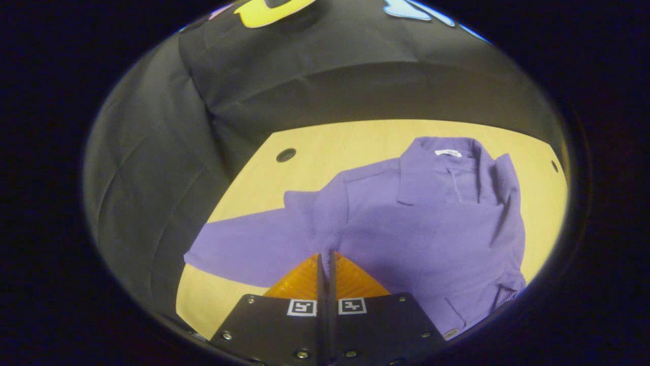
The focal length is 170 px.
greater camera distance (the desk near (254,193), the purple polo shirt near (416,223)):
desk
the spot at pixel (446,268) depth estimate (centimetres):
12.5
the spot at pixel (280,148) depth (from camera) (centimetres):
43.1
